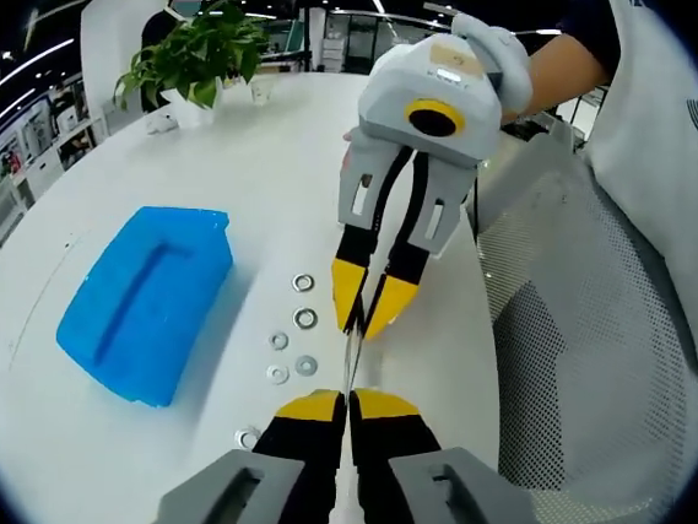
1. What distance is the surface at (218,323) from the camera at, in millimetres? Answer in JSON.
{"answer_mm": 191}
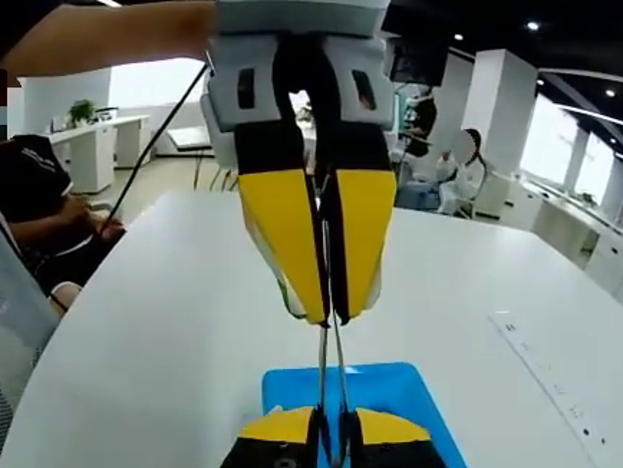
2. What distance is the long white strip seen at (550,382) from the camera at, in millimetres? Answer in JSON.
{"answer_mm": 257}
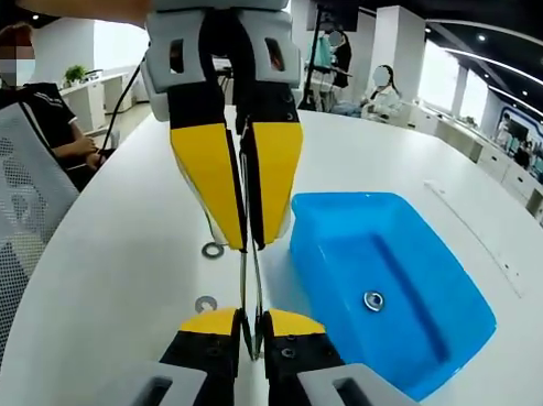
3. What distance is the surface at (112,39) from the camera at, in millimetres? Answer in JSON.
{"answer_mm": 2678}
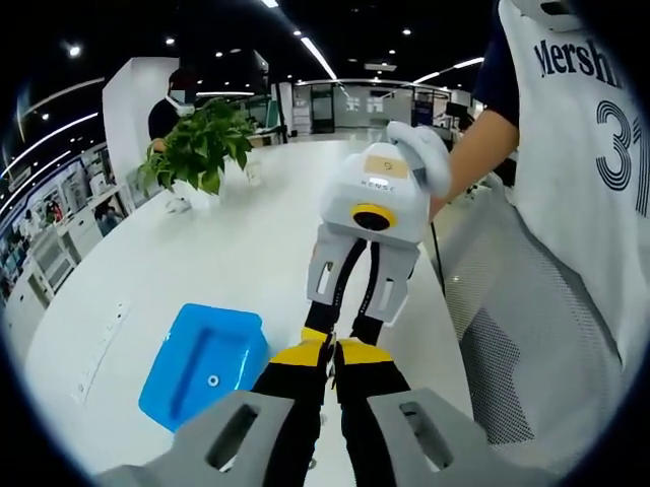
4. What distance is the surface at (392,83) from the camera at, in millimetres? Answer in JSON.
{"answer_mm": 4679}
